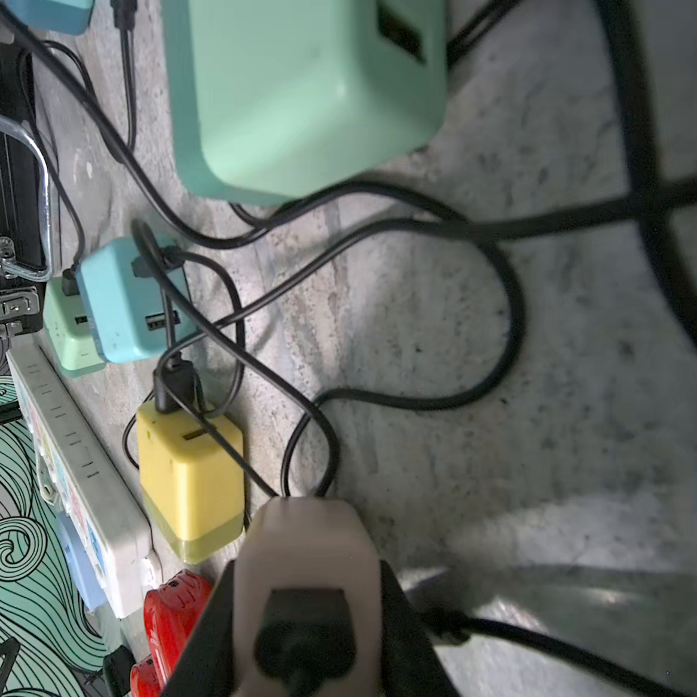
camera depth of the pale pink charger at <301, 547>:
7 cm.
